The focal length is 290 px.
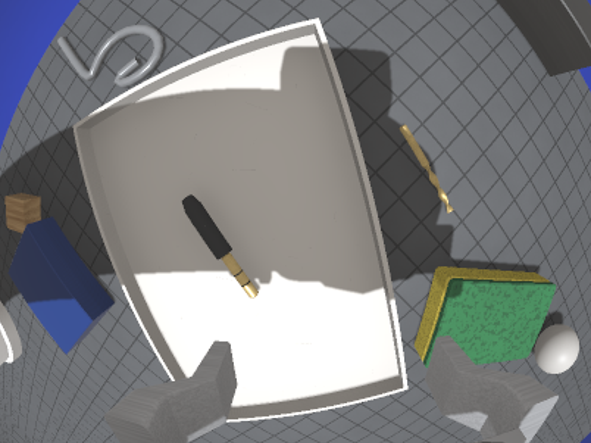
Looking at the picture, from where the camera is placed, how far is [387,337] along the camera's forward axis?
17.1 cm

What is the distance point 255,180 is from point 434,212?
10.6 cm

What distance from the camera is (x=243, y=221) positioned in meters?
0.160

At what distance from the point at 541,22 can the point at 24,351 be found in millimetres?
564

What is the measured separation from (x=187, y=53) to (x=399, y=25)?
12.6cm

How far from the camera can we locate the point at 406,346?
175 millimetres

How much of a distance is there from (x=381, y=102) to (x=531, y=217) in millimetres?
132

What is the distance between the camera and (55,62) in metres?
0.145

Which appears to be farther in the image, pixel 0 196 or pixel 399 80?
pixel 0 196

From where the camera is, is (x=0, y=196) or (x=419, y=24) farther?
(x=0, y=196)

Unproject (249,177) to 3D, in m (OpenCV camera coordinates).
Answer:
(-0.025, -0.024, 0.155)

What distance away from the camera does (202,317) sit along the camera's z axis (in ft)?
0.571

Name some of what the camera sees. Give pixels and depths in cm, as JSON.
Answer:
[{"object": "ball", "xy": [556, 349], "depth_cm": 13.9}, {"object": "block", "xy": [538, 19], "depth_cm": 10.4}, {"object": "box", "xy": [58, 284], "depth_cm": 14.7}, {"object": "plug", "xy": [216, 242], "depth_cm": 15.2}, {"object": "sponge", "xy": [485, 312], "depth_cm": 14.0}, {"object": "tray", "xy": [272, 215], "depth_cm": 15.8}]

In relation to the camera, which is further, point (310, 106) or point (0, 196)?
point (0, 196)

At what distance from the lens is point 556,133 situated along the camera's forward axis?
139 mm

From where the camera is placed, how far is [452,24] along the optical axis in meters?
0.132

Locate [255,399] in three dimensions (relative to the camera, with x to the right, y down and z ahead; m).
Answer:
(-0.032, 0.134, 0.187)

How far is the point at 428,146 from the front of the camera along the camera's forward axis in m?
0.149
